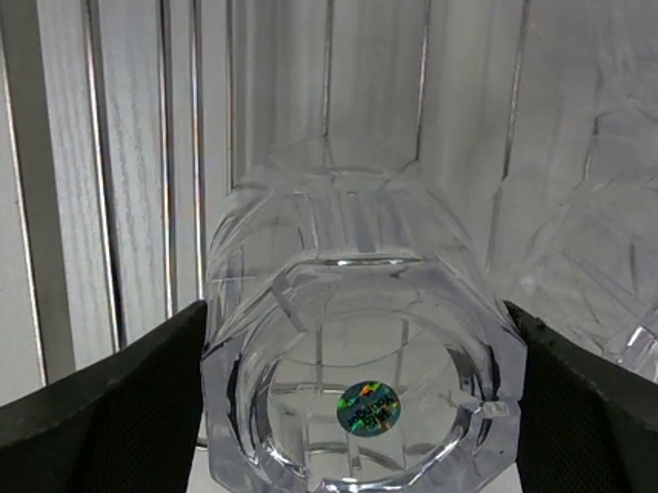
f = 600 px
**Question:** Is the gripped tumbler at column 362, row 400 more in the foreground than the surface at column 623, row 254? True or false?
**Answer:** true

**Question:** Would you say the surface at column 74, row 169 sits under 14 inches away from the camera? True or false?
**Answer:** true

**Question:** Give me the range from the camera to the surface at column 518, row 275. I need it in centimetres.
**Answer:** 23.4 centimetres

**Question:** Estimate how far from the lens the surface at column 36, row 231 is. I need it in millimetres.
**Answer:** 226 millimetres

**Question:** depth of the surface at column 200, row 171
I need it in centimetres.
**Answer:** 21.9 centimetres

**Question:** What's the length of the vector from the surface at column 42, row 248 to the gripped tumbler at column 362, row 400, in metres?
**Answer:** 0.158 metres

